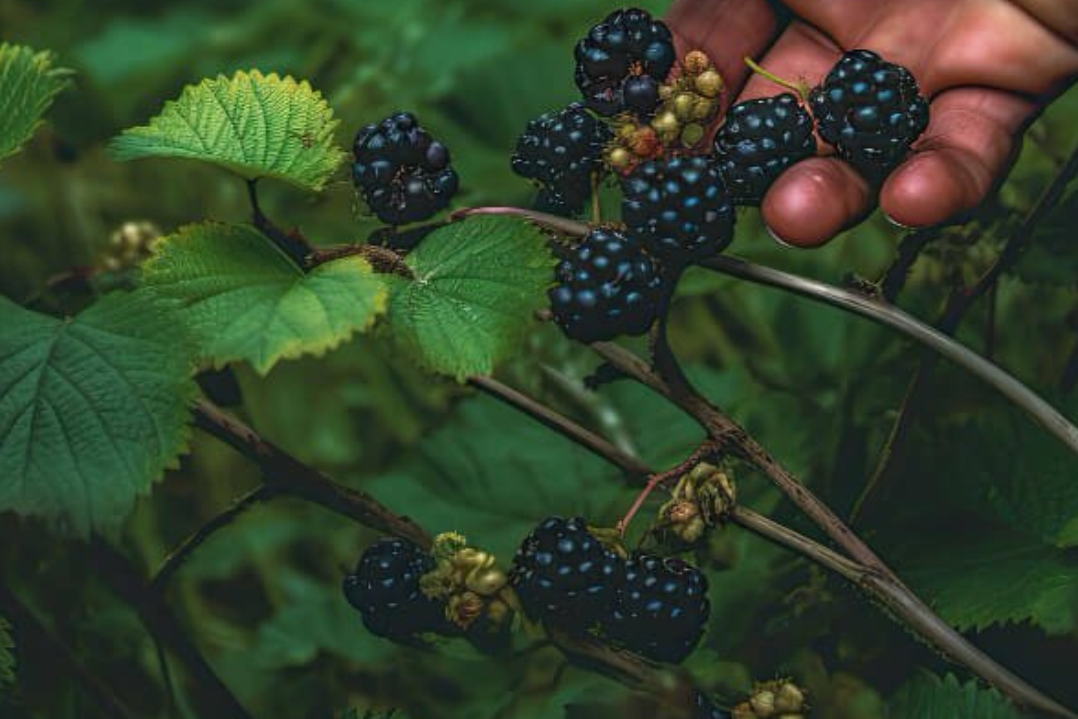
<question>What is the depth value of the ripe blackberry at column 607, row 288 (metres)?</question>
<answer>0.347 metres</answer>
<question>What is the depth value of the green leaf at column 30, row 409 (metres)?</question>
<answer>0.334 metres</answer>
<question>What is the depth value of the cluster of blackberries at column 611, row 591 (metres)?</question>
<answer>0.365 metres</answer>
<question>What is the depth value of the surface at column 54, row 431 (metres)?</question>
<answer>0.331 metres</answer>
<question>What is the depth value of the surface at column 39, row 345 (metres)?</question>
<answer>0.347 metres</answer>
